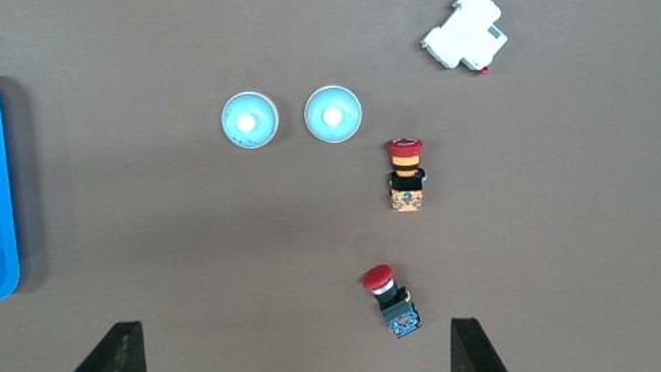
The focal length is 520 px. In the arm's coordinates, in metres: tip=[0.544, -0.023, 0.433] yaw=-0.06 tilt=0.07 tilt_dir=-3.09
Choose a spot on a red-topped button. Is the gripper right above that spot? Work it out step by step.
Red-topped button: pixel (377, 278)
Going straight down, the gripper lands at: (344, 144)
Error right in the image: about 0.038 m
Error up in the image: about -0.149 m
Image right, in the arm's axes = (cos(yaw), sin(yaw)) = (cos(-0.06), sin(-0.06)) = (0.998, -0.060)
Image up, in the arm's axes = (-sin(yaw), cos(yaw)) = (0.060, 0.998)
Move = error right * image right + error up * image up = 0.038 * (0.998, -0.060) + (-0.149) * (0.060, 0.998) = (0.029, -0.151) m
Target = tip + move = (0.544, -0.023) + (0.029, -0.151) = (0.573, -0.174) m
Length of the move = sqrt(0.029^2 + (-0.151)^2) = 0.154 m
Lined up (within 0.02 m)? 0.154 >= 0.02, so no
